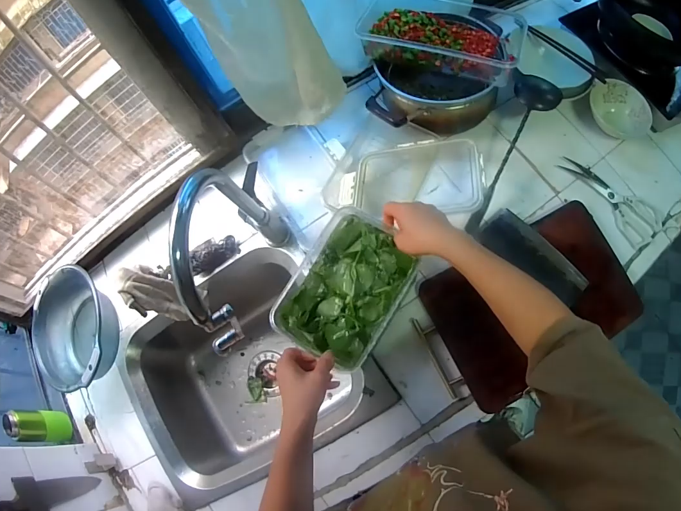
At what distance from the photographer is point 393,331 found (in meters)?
0.654

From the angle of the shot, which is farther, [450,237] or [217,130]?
[217,130]

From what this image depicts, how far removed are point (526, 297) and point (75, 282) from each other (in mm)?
994

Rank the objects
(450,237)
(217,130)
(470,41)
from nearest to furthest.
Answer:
(450,237) < (470,41) < (217,130)

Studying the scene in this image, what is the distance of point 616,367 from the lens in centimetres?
27.6

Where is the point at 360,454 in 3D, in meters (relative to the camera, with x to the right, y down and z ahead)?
(0.023, 0.333, 0.604)

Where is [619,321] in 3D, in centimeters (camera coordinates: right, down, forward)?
(44.1, 11.9, 51.5)

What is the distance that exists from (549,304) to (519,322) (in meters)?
0.039

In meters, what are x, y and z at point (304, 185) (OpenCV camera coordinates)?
(-0.073, -0.136, 0.774)

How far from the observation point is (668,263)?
1164mm

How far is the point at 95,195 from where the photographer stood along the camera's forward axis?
2.133 feet

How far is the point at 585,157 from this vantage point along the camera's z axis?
0.650 meters

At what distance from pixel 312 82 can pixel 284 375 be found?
43.8 centimetres

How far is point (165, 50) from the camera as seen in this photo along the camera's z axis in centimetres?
55.4

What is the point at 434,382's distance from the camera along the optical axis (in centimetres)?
60.8

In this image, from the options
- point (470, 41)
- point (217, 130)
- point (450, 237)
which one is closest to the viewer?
point (450, 237)

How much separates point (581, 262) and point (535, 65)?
400 mm

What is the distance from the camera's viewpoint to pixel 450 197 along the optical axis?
687 mm

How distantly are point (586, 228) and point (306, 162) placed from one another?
554mm

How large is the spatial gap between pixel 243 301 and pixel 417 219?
17.03 inches

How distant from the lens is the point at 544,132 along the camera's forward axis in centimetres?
68.5

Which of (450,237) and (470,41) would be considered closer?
(450,237)
